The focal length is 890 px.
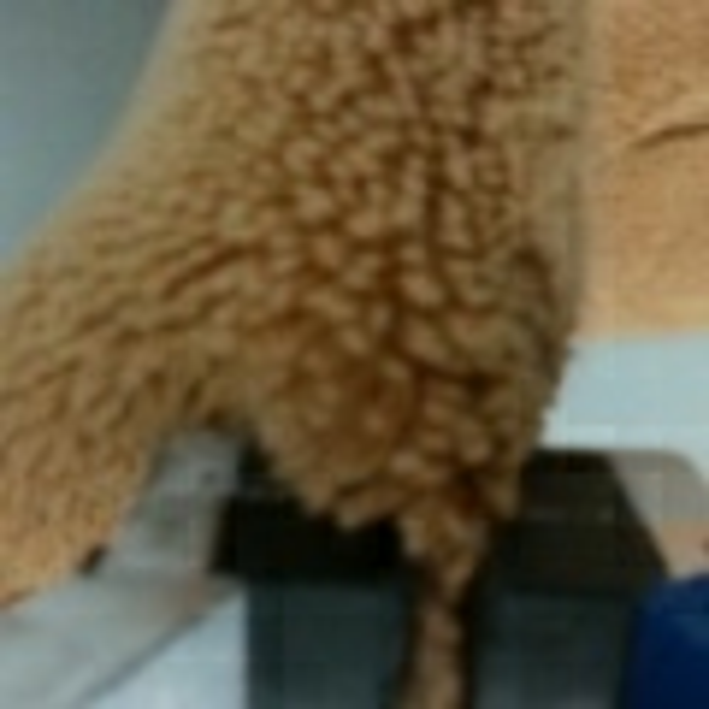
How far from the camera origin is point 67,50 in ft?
0.57

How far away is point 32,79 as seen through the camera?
0.579 feet

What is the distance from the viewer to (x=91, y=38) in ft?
0.57

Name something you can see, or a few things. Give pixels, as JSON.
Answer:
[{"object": "fuzzy towel", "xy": [339, 298]}]

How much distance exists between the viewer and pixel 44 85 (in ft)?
0.58
